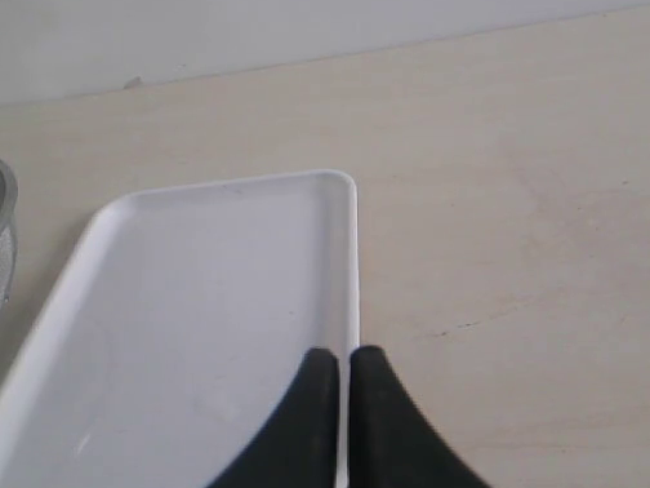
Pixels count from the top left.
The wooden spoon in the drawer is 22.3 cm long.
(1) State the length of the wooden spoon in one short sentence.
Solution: The wooden spoon is 22.3 cm long.
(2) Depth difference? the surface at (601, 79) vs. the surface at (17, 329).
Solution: 135 mm.
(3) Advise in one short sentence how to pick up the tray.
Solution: Grip it by its raised rim and keep it level as you lift.
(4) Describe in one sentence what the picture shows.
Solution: A white rectangular tray lies on a pale, wood-like surface, with dark gripper fingers at the bottom and part of a round grey object at the left edge.
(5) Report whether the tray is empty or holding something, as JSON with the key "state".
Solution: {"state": "empty"}
